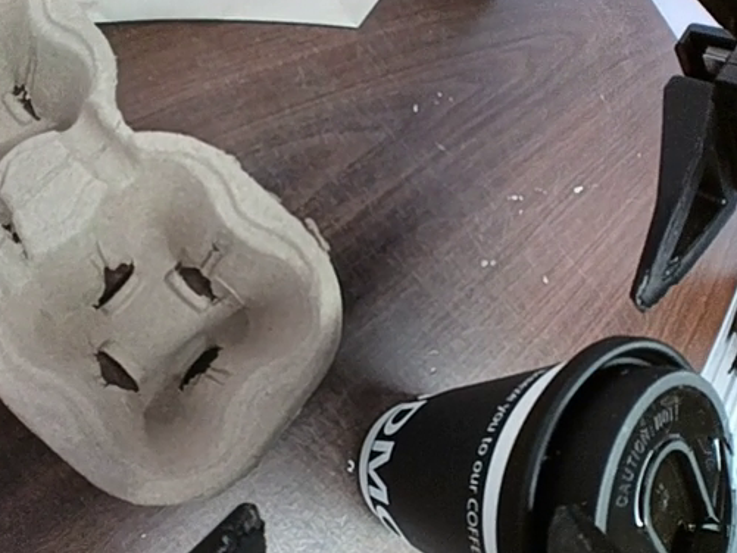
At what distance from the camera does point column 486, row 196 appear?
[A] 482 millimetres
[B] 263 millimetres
B
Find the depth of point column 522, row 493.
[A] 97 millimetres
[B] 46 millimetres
A
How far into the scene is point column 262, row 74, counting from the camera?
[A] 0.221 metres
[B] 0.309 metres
A
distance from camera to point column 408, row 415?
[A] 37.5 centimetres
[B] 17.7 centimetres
B
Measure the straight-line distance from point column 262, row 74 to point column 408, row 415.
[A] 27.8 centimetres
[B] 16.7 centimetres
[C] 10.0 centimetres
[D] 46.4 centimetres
B
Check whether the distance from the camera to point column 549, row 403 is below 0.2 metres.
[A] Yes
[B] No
A
